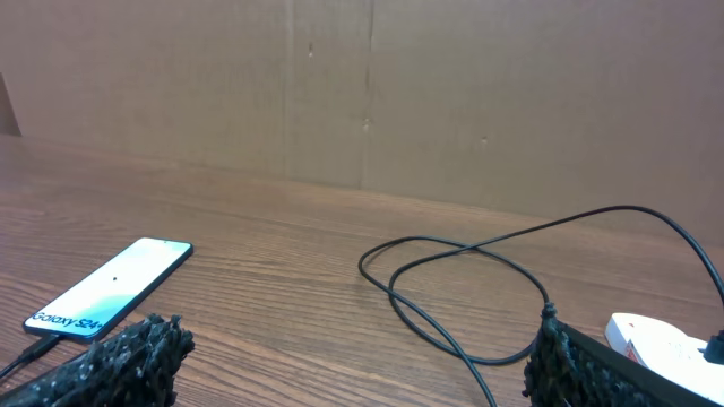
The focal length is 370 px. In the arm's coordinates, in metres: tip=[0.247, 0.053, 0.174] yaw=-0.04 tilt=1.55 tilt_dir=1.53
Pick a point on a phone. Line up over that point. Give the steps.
Phone: pixel (92, 306)
Going straight down, the gripper lands: below the image
Gap right in the image ≈ -0.248 m
Gap up in the image ≈ 0.196 m
Image right, in the arm's axes = (cos(yaw), sin(yaw)) = (cos(-0.04), sin(-0.04)) = (0.999, -0.040)
Image up, in the arm's axes = (-sin(yaw), cos(yaw)) = (0.040, 0.999)
Move = gap right * image right + gap up * image up = -0.248 * (0.999, -0.040) + 0.196 * (0.040, 0.999) = (-0.240, 0.206) m
Goal = tip + move = (0.247, 0.053) + (-0.240, 0.206) = (0.007, 0.259) m
Distance to move = sqrt((-0.240)^2 + 0.206^2) = 0.316 m
Lined up before moving (within 0.02 m)? 0.316 >= 0.02, so no
